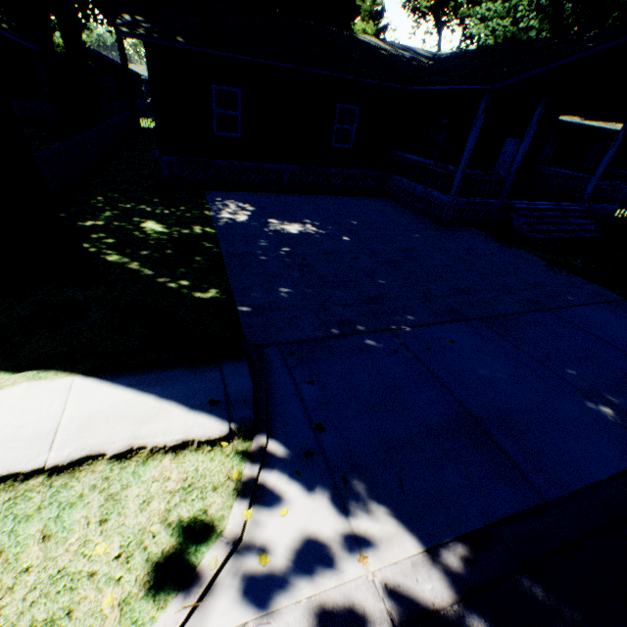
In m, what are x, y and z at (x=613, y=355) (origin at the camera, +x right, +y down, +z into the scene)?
(5.61, 0.78, 5.86)

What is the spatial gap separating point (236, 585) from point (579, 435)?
4480 millimetres

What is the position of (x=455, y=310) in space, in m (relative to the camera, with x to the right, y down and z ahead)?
(3.04, -0.07, 6.74)

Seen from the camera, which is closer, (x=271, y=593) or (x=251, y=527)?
(x=271, y=593)

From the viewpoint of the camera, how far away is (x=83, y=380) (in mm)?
3893

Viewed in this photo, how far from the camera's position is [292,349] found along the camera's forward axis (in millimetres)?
5008

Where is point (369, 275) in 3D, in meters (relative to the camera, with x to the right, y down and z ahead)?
(1.38, -0.92, 7.69)

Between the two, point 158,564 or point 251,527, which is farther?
point 251,527

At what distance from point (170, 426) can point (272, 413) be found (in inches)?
45.2

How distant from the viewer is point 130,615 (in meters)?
2.22

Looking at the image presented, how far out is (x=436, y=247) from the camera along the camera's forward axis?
10.1 metres

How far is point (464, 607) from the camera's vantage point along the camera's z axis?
8.32 feet

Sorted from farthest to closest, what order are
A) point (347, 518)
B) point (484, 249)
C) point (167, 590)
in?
point (484, 249), point (347, 518), point (167, 590)

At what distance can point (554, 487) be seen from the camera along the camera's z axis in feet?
11.5

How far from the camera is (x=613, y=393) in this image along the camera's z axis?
4.91m

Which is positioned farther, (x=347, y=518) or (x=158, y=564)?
(x=347, y=518)

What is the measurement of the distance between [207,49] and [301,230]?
6438 mm

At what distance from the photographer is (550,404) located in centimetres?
455

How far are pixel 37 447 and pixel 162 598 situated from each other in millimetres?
1989

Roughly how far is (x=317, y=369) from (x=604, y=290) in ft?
29.9

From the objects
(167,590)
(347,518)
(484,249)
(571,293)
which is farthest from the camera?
(484,249)

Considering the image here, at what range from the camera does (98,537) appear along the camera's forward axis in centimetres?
258

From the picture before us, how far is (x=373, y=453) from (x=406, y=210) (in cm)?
1248
